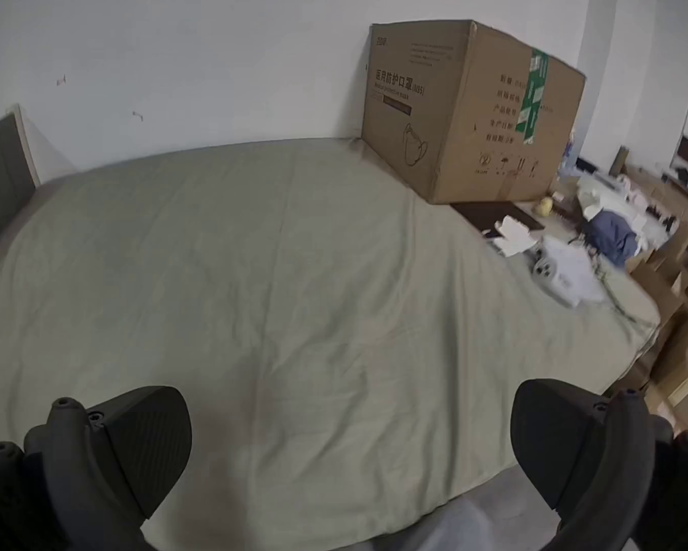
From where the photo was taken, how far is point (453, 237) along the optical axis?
636 mm

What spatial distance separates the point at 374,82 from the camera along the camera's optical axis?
3.093 ft

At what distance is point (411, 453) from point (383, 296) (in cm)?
25.5

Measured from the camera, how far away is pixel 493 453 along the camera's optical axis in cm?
29.2

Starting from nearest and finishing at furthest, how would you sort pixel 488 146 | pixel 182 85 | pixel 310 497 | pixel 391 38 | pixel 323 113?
pixel 310 497, pixel 488 146, pixel 391 38, pixel 182 85, pixel 323 113

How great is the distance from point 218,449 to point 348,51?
49.16 inches

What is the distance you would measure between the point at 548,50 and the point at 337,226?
1.674 metres

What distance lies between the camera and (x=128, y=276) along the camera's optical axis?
0.456 m

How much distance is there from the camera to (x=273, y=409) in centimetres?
32.9

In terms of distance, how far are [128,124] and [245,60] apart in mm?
522

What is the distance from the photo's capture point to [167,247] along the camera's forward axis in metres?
0.527

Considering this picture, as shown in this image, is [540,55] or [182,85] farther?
[182,85]

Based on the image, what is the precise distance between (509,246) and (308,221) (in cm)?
47.8

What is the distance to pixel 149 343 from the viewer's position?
1.204 ft

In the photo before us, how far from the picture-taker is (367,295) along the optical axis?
48.2cm

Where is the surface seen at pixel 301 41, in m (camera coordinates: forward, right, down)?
(0.830, -0.162, -0.859)

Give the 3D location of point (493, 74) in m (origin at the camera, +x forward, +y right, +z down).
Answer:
(0.521, 0.362, -0.474)

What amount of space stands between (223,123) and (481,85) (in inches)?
36.15

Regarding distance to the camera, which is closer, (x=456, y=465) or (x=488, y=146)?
(x=456, y=465)

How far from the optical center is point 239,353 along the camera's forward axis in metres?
0.381

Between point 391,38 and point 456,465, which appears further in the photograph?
point 391,38

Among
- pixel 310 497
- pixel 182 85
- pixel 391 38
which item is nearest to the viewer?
pixel 310 497

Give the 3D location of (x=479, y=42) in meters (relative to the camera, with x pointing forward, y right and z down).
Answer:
(0.461, 0.307, -0.516)
